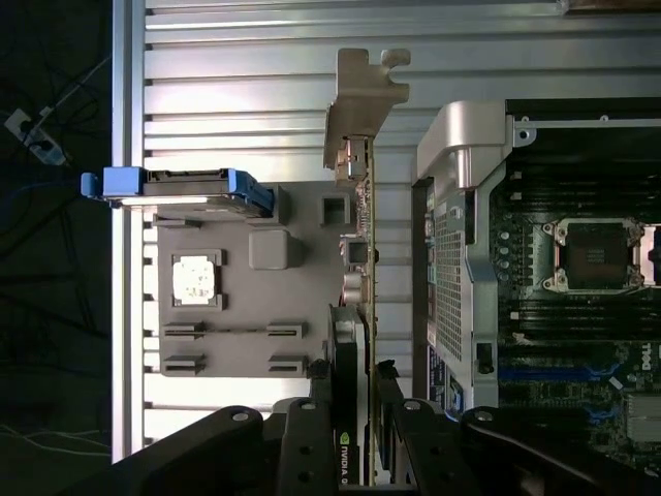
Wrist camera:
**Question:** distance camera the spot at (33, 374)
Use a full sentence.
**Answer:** Along the camera's viewing axis, the spot at (33, 374) is 1325 mm out.

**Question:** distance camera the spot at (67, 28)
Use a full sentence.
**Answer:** Along the camera's viewing axis, the spot at (67, 28) is 1325 mm out.

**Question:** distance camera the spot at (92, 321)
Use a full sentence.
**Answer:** Along the camera's viewing axis, the spot at (92, 321) is 1290 mm out.

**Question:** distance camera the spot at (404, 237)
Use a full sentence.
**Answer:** Along the camera's viewing axis, the spot at (404, 237) is 430 mm out.

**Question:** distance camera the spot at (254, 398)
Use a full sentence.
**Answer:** Along the camera's viewing axis, the spot at (254, 398) is 441 mm out.

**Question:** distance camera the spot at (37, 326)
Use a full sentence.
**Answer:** Along the camera's viewing axis, the spot at (37, 326) is 1313 mm out.

